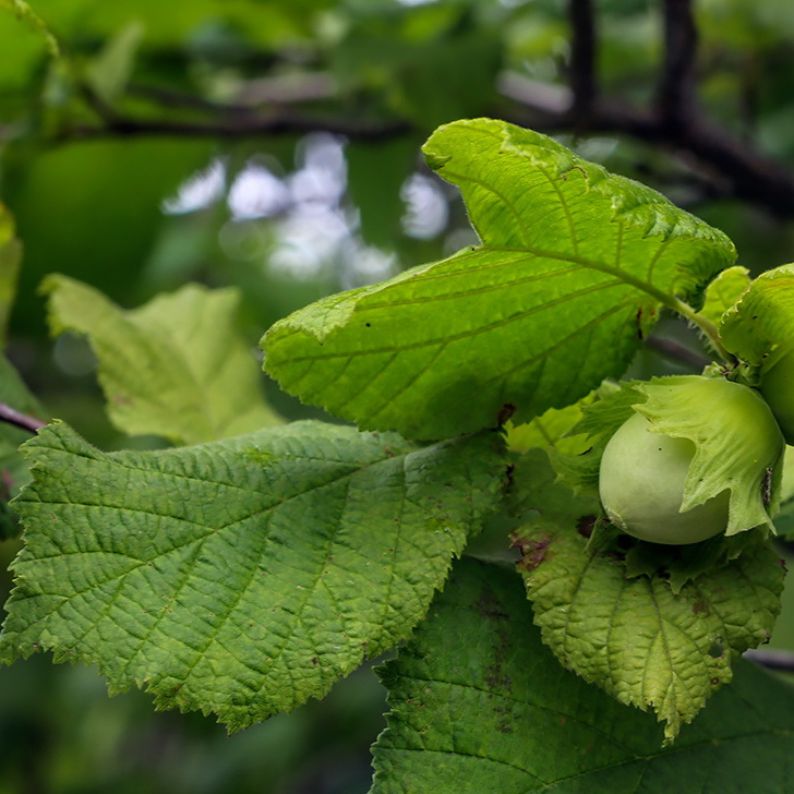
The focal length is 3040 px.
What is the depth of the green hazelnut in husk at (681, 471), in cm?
34.6
